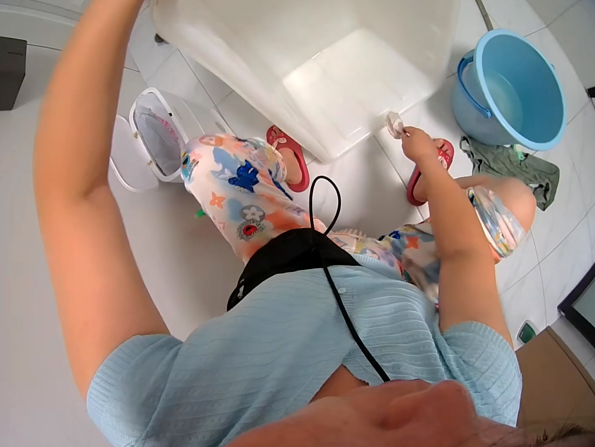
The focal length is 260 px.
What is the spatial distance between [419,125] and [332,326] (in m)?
0.73

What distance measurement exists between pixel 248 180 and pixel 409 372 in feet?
1.24

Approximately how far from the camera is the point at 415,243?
1.530ft

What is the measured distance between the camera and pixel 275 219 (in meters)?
0.48

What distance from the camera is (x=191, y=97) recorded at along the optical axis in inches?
31.42

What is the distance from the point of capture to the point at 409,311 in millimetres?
257

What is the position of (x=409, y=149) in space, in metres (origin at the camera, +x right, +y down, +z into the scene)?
(0.232, -0.153, 0.481)

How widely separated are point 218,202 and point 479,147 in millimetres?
801

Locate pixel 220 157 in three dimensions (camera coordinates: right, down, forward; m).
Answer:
(-0.128, -0.110, 0.409)

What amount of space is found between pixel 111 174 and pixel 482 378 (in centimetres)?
74.2

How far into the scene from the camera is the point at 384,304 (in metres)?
0.28

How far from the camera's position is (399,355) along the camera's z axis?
22.2cm

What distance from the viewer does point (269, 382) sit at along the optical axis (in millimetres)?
192

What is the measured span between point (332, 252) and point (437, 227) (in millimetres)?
178

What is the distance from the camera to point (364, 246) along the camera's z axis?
450mm

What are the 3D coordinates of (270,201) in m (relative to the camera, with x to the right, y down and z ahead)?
(-0.049, -0.040, 0.464)

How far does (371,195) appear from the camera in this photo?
82.0cm

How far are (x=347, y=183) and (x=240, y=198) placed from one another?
1.576 ft
